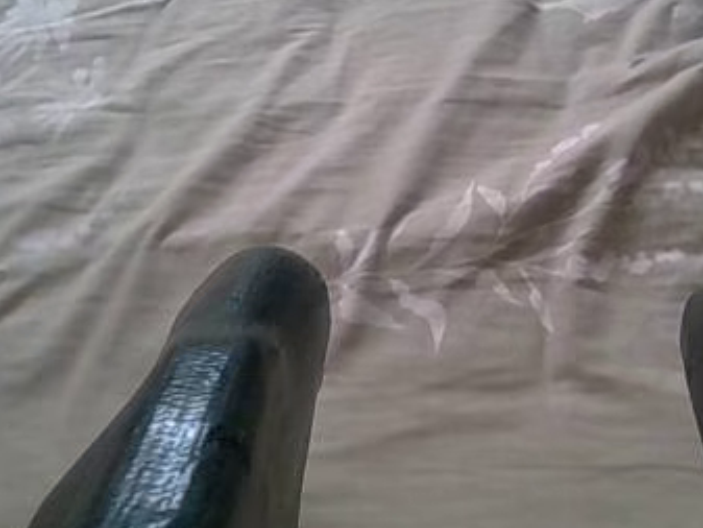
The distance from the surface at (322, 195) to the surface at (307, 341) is 42.6 cm.
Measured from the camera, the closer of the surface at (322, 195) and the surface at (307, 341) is the surface at (307, 341).
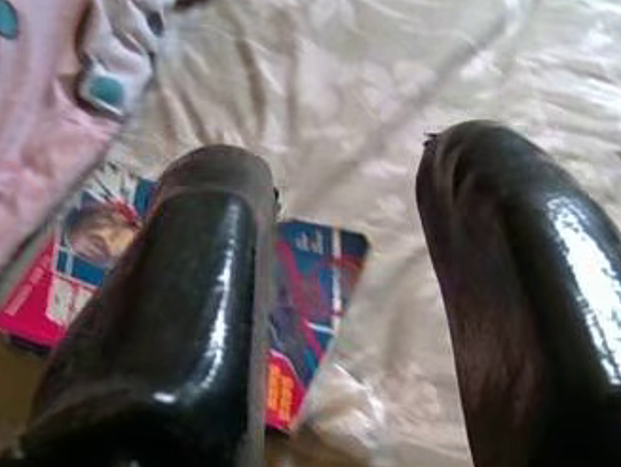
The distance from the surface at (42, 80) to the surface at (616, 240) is 61.1 cm.
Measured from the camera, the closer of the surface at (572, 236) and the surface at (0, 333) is the surface at (572, 236).
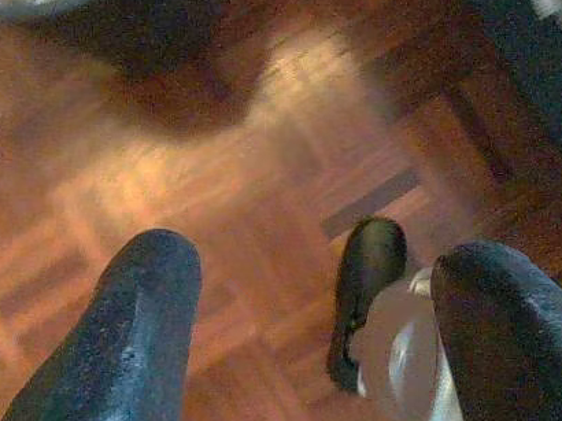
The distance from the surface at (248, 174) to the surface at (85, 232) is 19.6 cm.
